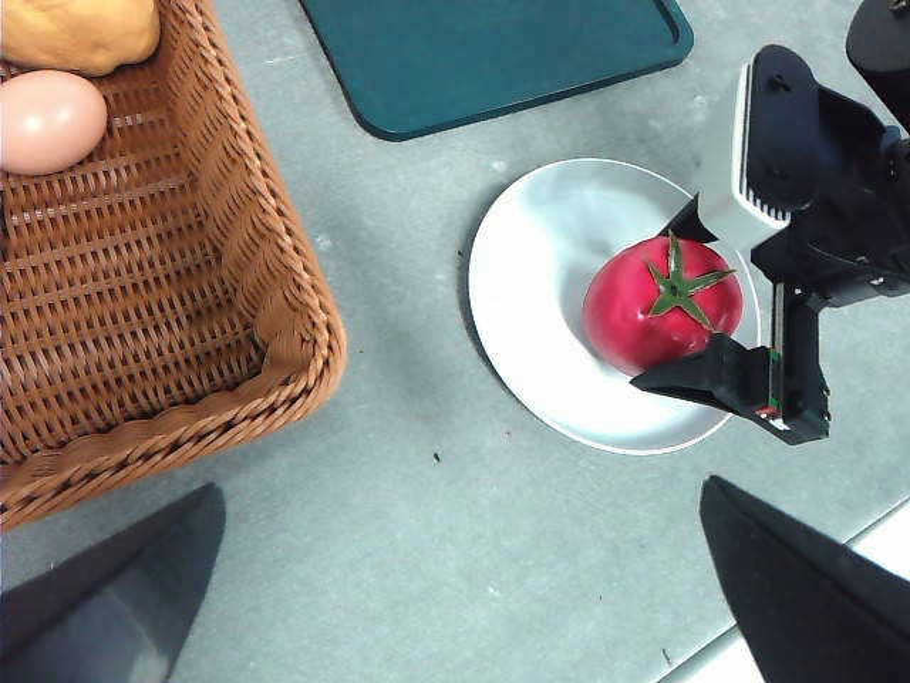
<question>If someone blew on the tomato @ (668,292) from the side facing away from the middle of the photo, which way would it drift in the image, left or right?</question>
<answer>left</answer>
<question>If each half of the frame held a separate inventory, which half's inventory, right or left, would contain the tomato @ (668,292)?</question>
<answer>right</answer>
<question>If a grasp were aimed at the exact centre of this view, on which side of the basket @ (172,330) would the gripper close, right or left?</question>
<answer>right</answer>
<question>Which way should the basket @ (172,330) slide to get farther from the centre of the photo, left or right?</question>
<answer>left</answer>
